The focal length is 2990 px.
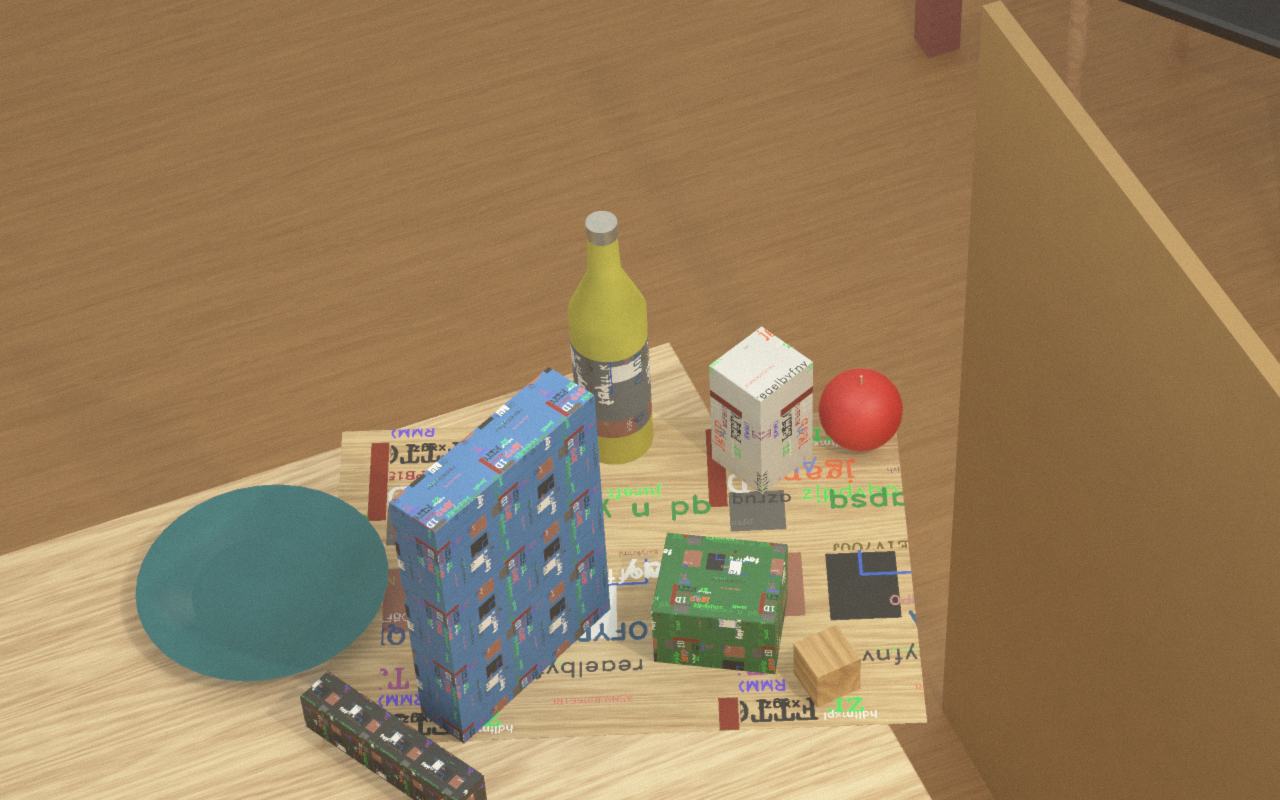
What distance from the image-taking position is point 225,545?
2.936 m

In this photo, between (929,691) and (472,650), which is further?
(929,691)

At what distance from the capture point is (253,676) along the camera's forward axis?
280.6 centimetres

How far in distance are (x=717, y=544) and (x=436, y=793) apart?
0.362m

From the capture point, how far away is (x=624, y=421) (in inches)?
116.08

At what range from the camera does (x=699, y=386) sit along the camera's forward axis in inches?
165.67

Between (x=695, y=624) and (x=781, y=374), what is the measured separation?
0.889 ft

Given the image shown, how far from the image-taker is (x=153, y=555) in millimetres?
2912

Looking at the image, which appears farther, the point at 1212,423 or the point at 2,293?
the point at 2,293

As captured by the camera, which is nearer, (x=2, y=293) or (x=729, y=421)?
(x=729, y=421)

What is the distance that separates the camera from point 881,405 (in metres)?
2.941

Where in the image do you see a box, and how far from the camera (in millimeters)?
[503, 553], 2653 millimeters

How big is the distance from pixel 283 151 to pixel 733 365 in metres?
1.834

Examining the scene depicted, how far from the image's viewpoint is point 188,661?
2.822 metres

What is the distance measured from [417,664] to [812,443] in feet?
1.611

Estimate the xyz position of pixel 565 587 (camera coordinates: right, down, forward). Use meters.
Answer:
(-0.069, 0.174, 2.774)

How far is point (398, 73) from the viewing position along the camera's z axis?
4.687 m

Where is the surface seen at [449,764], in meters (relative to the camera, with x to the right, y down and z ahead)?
(-0.172, 0.329, 2.694)
